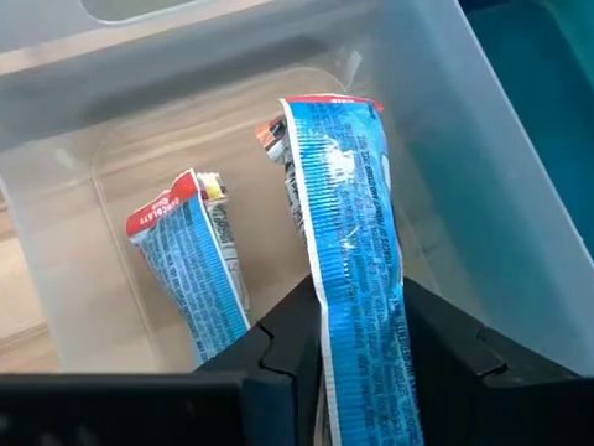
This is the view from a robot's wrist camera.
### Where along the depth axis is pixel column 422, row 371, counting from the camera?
Approximately 7.8 centimeters.

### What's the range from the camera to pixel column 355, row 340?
Approximately 8.1 centimeters.

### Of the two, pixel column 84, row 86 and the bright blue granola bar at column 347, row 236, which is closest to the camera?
The bright blue granola bar at column 347, row 236.

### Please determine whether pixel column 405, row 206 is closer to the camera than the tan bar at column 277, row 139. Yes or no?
No.

